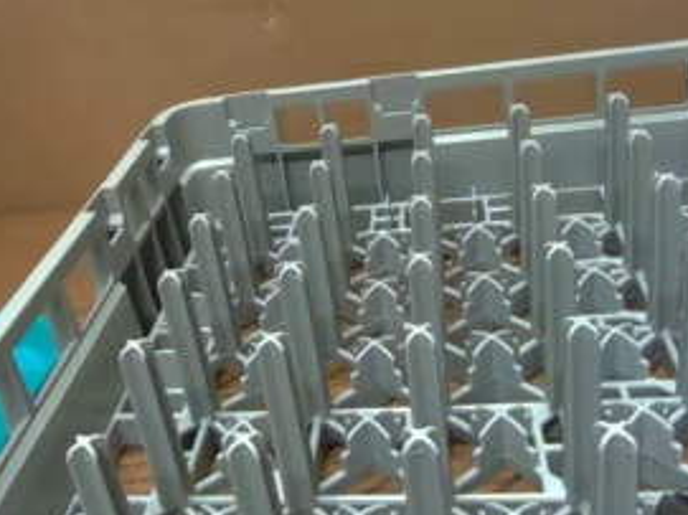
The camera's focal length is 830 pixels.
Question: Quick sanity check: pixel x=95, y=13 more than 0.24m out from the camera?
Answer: Yes

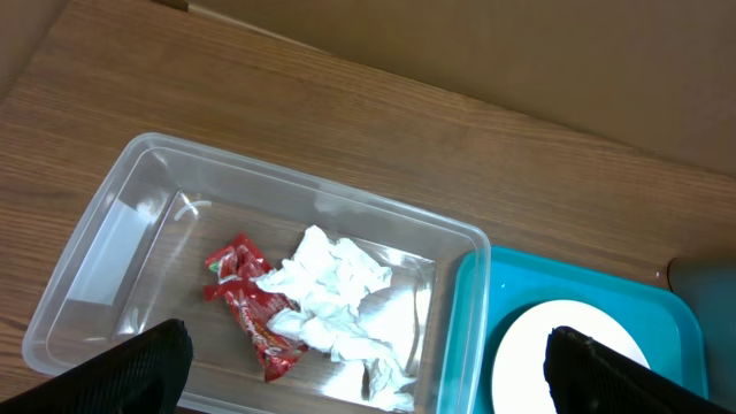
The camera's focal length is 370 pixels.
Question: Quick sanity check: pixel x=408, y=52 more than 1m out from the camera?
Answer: No

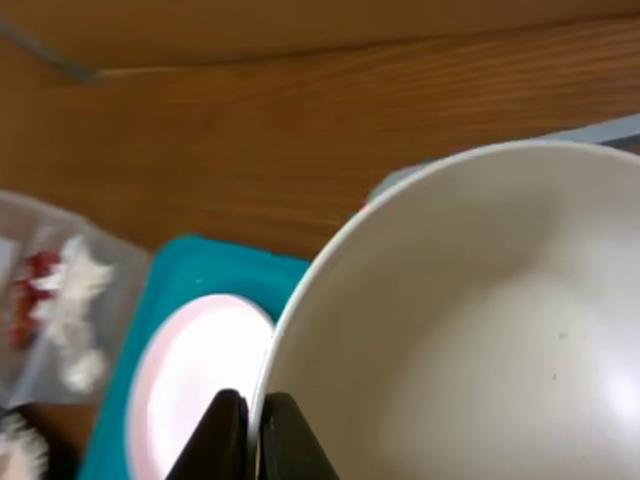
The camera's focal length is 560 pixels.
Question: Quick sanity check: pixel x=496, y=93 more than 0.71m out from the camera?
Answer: No

